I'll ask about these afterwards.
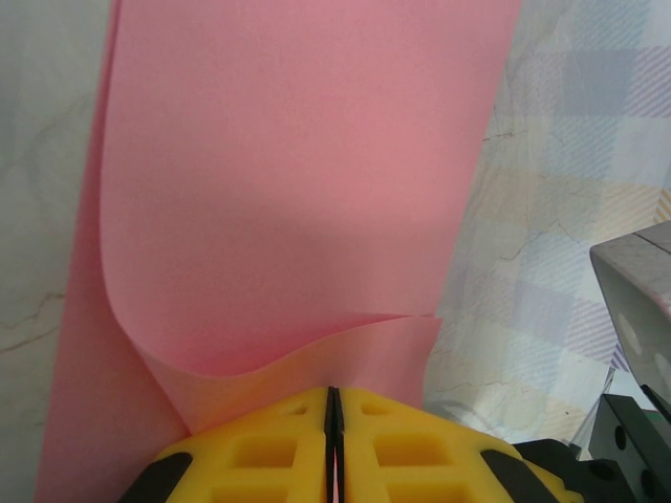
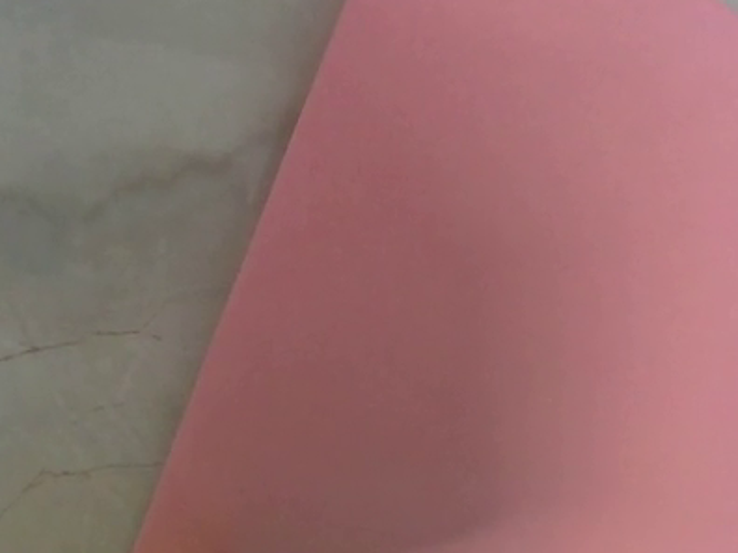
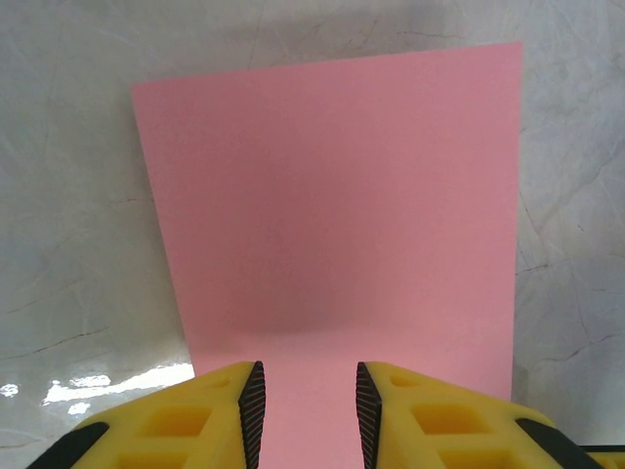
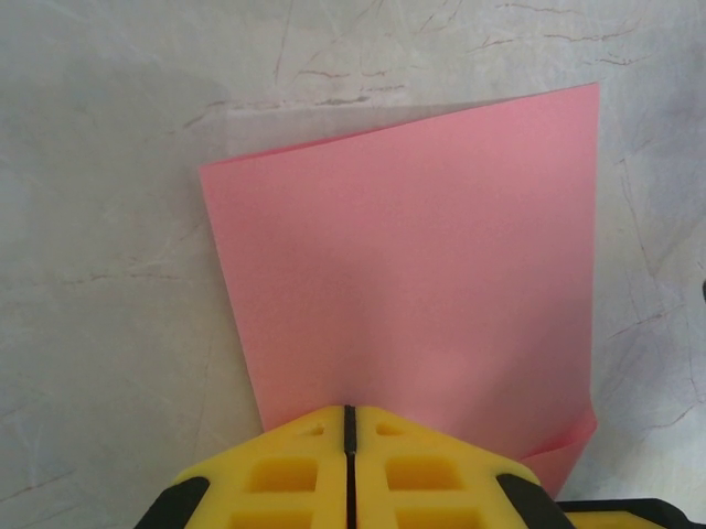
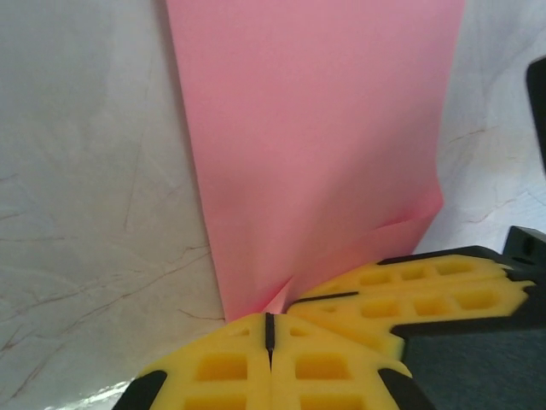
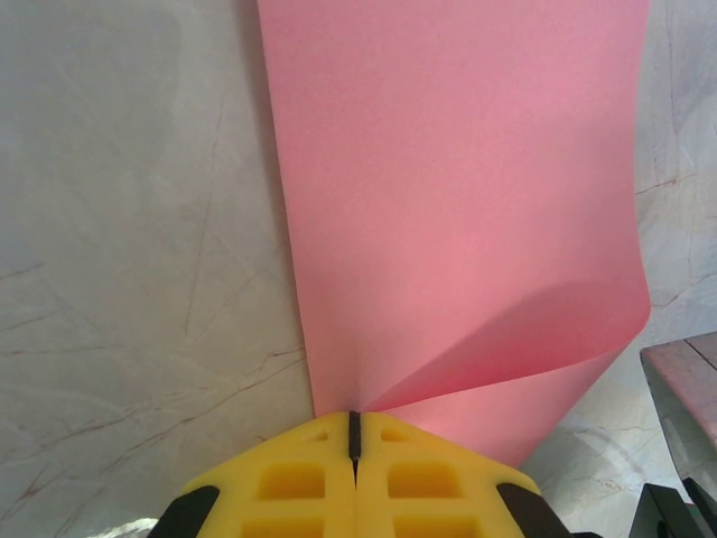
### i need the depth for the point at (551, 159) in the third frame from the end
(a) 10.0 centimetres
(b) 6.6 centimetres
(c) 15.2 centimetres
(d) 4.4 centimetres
a

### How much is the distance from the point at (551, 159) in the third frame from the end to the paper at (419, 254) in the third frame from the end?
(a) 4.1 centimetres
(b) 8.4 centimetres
a

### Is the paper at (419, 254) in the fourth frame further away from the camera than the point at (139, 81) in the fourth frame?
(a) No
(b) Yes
b

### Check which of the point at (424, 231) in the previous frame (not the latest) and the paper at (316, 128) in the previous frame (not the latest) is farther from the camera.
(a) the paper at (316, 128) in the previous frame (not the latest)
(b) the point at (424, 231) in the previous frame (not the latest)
b

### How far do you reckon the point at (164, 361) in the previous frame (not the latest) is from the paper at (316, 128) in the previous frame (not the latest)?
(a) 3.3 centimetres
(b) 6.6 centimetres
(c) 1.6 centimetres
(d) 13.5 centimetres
b

